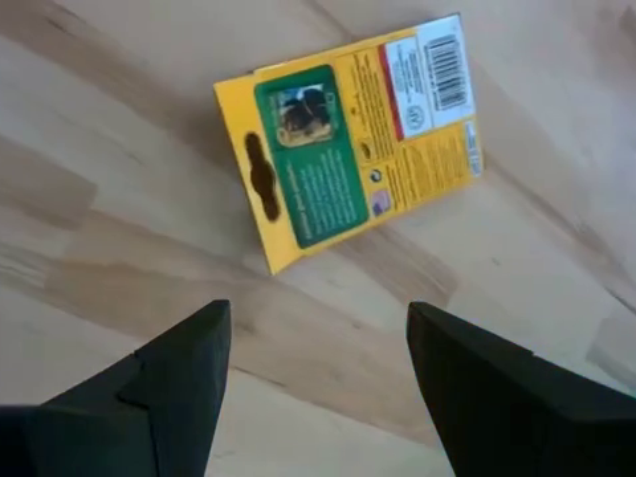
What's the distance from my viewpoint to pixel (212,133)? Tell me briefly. Relative to the camera, pixel (212,133) sits at a depth of 0.156 m.
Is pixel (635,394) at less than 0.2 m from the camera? No
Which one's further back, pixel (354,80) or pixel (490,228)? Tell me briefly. Given pixel (354,80) and pixel (490,228), the farther one from the lens is pixel (490,228).
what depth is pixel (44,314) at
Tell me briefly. The range from the camera to pixel (44,314) is 0.140 m.
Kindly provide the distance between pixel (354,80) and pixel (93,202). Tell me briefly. The distance of pixel (354,80) from pixel (93,202) is about 0.106 m.
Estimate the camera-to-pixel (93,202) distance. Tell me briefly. Pixel (93,202) appears at a camera distance of 0.142 m.
